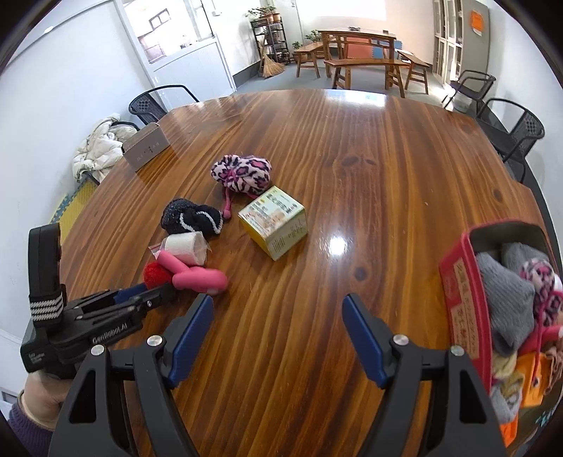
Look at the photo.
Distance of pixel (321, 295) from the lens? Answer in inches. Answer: 7.8
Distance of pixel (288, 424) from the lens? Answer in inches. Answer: 5.4
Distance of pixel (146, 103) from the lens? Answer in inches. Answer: 54.0
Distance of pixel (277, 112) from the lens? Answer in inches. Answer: 16.1
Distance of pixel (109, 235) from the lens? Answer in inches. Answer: 12.3
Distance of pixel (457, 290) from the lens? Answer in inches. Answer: 5.7
